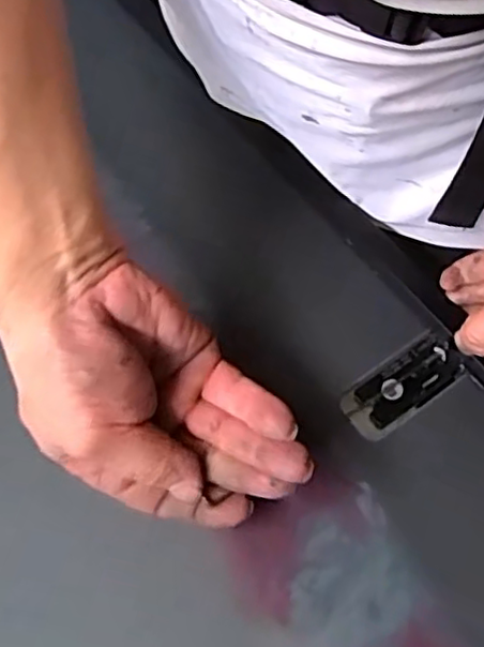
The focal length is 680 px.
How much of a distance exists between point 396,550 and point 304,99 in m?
0.25

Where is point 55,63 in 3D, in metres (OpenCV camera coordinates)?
(-0.083, -0.117, 0.304)

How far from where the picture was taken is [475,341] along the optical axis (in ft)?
1.17

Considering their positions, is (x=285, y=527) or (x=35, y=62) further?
(x=285, y=527)

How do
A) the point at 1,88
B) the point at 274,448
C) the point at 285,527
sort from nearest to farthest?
1. the point at 1,88
2. the point at 274,448
3. the point at 285,527

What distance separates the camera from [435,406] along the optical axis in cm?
39.5

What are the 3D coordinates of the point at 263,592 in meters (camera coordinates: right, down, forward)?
(0.013, 0.131, 0.355)

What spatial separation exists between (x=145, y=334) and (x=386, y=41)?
0.18 meters

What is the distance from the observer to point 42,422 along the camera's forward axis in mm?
330

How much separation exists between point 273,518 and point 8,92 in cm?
24.4

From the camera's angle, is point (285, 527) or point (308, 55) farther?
point (285, 527)

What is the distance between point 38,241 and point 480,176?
0.24m

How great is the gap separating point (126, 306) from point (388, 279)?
18.0 cm

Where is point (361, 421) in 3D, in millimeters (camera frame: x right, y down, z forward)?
(68, 54, 385)

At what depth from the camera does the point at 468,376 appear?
39.0cm

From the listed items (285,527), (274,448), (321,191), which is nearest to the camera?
(274,448)

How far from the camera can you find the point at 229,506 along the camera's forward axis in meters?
0.35

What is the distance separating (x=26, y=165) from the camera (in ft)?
0.99

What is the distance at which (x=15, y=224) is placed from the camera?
308mm

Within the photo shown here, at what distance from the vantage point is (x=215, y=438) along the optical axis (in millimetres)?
345

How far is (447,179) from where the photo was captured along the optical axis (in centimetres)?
39.7

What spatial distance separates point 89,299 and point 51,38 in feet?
0.39
